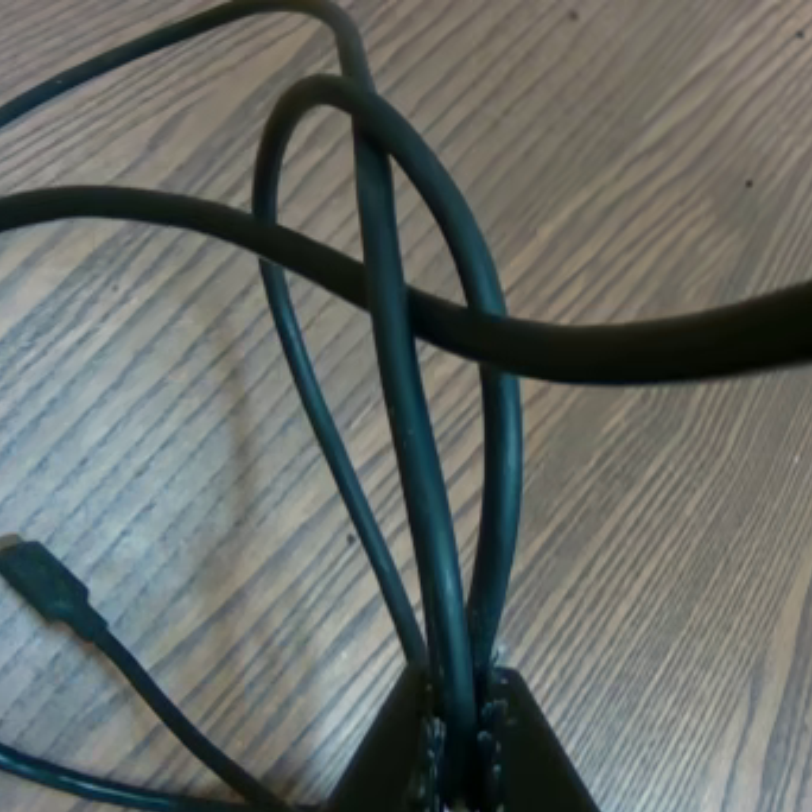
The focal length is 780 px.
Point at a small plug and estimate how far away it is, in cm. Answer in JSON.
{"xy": [32, 568], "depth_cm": 20.1}
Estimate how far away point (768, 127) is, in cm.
39.1
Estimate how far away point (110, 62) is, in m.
0.27
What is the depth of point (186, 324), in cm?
24.3
